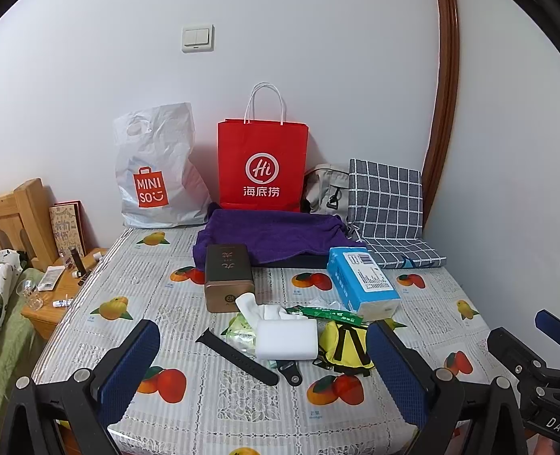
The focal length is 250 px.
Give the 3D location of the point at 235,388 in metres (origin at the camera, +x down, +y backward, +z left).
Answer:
(0.211, -0.270, 0.057)

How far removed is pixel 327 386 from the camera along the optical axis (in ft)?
0.939

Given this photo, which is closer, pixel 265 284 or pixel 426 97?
pixel 265 284

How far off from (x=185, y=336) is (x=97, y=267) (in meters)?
0.303

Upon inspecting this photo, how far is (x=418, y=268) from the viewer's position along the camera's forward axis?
1.855ft

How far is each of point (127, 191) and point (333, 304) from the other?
1.825 ft

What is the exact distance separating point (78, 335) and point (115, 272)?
17.8 centimetres

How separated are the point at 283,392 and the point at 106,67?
928 millimetres

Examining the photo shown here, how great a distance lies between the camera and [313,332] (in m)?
0.294

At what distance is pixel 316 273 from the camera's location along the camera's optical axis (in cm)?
51.2

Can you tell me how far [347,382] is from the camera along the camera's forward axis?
0.292 metres

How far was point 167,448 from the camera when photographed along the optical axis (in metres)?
0.176

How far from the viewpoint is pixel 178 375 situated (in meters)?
0.271

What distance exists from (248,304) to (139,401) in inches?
8.39

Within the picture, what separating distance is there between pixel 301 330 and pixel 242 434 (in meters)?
0.156

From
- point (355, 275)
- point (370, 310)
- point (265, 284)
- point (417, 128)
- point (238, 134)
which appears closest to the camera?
point (370, 310)

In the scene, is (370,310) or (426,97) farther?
(426,97)

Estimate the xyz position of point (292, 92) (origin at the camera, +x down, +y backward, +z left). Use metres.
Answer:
(-0.393, -0.641, -0.042)

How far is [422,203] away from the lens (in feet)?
2.222

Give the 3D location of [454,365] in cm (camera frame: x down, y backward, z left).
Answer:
(23.2, -30.5, -31.7)

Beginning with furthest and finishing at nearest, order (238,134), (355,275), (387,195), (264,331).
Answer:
(387,195) > (238,134) > (355,275) > (264,331)

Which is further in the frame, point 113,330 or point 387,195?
point 387,195

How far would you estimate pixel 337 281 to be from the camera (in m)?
0.467
